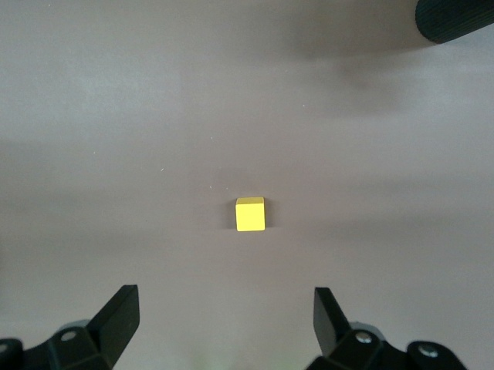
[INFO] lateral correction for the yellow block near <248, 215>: Right
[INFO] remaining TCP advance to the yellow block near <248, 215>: 355 mm
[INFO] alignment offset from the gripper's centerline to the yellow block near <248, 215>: 14 mm right, 32 mm down
